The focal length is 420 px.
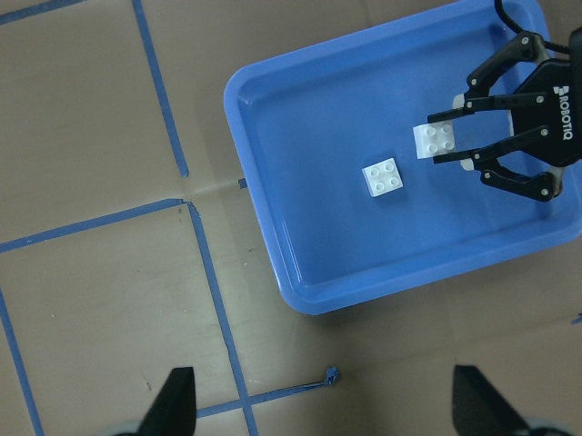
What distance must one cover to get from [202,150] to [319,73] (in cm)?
15.2

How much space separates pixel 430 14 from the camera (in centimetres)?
42.2

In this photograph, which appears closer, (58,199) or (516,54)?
(516,54)

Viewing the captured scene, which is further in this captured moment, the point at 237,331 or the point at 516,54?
the point at 237,331

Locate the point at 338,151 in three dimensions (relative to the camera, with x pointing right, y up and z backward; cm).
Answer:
(5.0, 7.5, -46.0)

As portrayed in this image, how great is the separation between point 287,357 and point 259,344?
35 mm

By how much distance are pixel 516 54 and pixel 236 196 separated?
293 mm

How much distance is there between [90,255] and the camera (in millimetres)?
471

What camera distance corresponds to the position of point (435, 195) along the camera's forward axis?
1.513 feet

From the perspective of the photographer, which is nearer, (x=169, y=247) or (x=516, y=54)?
(x=516, y=54)

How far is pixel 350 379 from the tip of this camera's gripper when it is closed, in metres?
0.341

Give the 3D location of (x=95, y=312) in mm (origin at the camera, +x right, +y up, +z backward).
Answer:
(-222, -105, -474)

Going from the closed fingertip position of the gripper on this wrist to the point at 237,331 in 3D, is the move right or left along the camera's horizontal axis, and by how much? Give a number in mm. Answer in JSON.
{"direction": "left", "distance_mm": 75}

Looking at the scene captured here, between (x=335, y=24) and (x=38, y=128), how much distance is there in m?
0.345

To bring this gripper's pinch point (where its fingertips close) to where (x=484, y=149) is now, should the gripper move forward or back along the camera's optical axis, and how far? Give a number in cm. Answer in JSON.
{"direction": "forward", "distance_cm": 19.3}

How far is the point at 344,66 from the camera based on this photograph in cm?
45.2

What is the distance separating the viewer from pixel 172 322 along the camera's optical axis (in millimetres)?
474

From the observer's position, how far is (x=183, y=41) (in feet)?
1.503

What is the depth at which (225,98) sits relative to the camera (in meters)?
0.428

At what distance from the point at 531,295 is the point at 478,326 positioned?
6.7cm

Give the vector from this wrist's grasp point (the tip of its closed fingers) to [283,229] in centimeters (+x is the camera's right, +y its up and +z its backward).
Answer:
(-2.3, 4.7, -30.2)

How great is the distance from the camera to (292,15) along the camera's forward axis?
0.455 meters

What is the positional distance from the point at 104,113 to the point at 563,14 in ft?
1.667

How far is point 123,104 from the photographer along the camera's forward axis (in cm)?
46.2

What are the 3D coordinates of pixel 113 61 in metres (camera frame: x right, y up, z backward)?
(-0.197, 0.173, -0.460)
